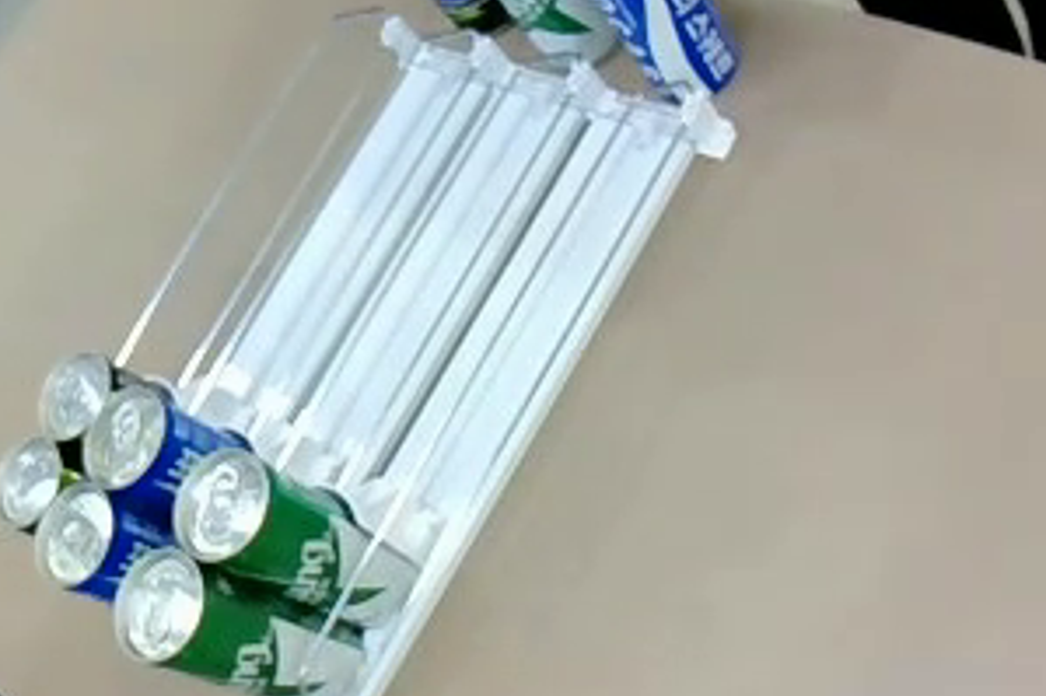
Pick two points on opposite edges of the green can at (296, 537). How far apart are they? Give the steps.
Real span: about 5.3 cm
Edges: (269, 593), (321, 490)
Span in the image = sqrt((321 - 269)^2 + (593 - 490)^2) = 115 px
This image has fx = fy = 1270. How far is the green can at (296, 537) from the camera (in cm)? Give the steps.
Distance = focal length * real span / span in the image = 1270 * 5.3 / 115 = 58.5 cm
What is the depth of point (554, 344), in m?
0.652
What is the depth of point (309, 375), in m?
0.736
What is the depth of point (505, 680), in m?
0.605
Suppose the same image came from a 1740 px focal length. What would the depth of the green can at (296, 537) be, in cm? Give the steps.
Distance = focal length * real span / span in the image = 1740 * 5.3 / 115 = 80.2 cm
